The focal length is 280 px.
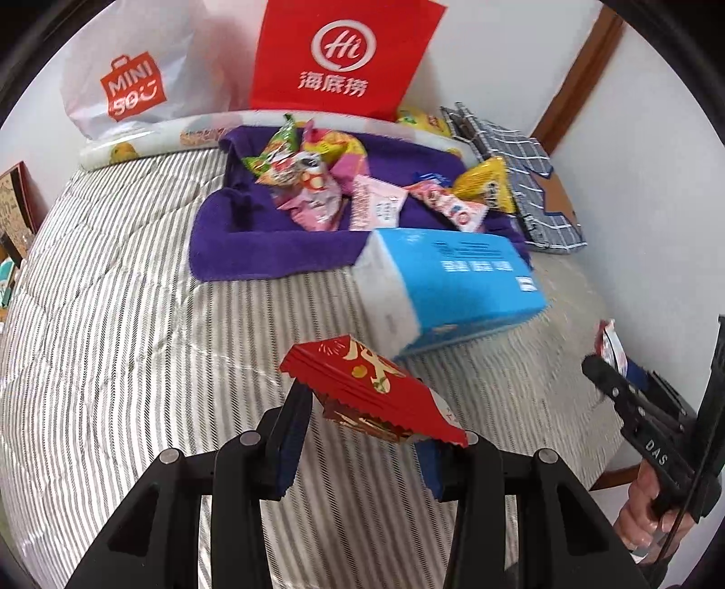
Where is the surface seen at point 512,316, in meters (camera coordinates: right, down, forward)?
(0.124, 0.001, 0.199)

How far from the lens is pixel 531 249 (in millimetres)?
359

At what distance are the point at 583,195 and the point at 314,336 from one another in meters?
0.720

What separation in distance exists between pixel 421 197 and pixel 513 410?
0.251m

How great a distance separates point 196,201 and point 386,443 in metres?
0.282

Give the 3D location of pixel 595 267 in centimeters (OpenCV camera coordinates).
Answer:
(57.3, -11.6, 48.2)

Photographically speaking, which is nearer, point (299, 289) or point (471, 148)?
point (299, 289)

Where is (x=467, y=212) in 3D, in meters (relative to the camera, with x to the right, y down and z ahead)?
(0.112, -0.105, 0.256)

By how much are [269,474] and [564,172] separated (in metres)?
0.823

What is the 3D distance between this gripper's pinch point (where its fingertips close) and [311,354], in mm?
62

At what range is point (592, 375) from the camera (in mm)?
145

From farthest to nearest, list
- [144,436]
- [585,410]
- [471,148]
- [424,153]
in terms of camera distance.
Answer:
[471,148] → [424,153] → [585,410] → [144,436]

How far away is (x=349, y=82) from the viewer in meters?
0.293

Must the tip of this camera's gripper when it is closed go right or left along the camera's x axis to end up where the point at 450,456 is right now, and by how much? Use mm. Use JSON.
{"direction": "right", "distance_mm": 27}

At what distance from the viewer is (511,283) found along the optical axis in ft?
0.673

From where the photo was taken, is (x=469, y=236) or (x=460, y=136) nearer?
(x=469, y=236)

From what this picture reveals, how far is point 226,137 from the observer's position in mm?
245

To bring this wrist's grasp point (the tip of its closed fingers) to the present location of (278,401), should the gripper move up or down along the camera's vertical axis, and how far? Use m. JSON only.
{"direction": "down", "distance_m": 0.021}

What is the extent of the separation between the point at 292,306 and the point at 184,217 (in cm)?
14.9

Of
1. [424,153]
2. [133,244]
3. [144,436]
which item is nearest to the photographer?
[144,436]

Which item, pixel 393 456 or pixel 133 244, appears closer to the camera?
pixel 393 456

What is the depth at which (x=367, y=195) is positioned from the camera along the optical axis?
0.247 metres

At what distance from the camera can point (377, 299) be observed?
0.202 metres

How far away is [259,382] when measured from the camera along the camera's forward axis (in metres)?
0.172

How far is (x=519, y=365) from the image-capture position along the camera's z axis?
0.793ft

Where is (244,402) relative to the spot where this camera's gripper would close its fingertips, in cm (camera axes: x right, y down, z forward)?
(-7.3, 2.1, 3.1)

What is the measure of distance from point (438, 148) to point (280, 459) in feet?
1.480
